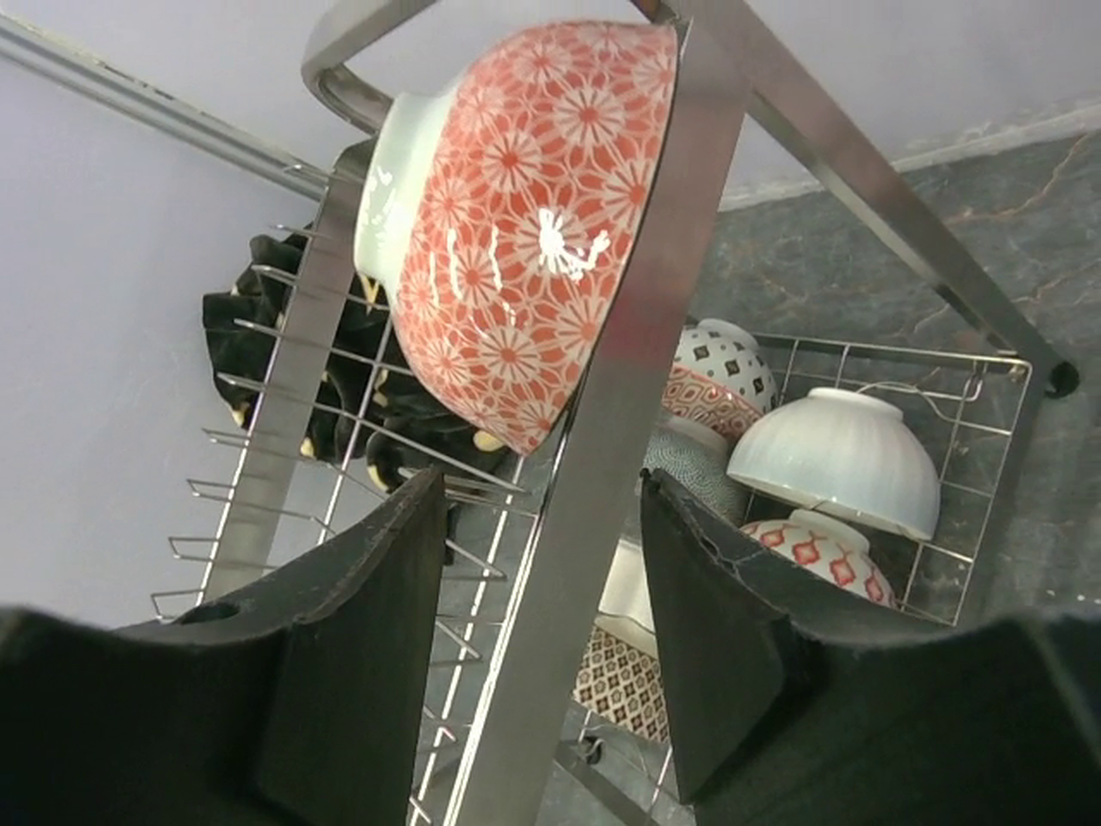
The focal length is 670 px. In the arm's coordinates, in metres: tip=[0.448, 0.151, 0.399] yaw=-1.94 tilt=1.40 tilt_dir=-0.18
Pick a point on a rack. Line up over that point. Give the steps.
Rack: at (541, 525)
Going straight down, the gripper lands at: (1026, 631)
Gap right in the picture ≈ -0.016 m
Gap up in the picture ≈ -0.002 m
Picture right, in the arm's axes = (cos(yaw), sin(yaw)) = (cos(-1.94), sin(-1.94)) = (-0.361, -0.933)
Picture up, in the arm's axes = (-sin(yaw), cos(yaw)) = (0.933, -0.361)
Move = gap right · picture right + gap up · picture up = -0.016 · (-0.361, -0.933) + (-0.002) · (0.933, -0.361) = (0.004, 0.016) m
Target = tip + move = (0.448, 0.151) + (0.004, 0.016) = (0.452, 0.167) m
Distance to move = √(0.004² + 0.016²) = 0.016 m
Already lined up (within 0.02 m)? 0.016 < 0.02, so yes
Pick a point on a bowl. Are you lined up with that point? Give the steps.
Bowl: at (838, 455)
Going straight down, the gripper lands at: (1026, 631)
Gap right in the picture ≈ -0.032 m
Gap up in the picture ≈ 0.082 m
Picture right, in the arm's axes = (cos(yaw), sin(yaw)) = (cos(-1.94), sin(-1.94)) = (-0.361, -0.933)
Picture up, in the arm's axes = (-sin(yaw), cos(yaw)) = (0.933, -0.361)
Move = gap right · picture right + gap up · picture up = -0.032 · (-0.361, -0.933) + 0.082 · (0.933, -0.361) = (0.088, 0.000) m
Target = tip + move = (0.448, 0.151) + (0.088, 0.000) = (0.536, 0.151) m
Distance to move = √(0.088² + 0.000²) = 0.088 m
Lined up (within 0.02 m)? 0.088 ≥ 0.02, so no
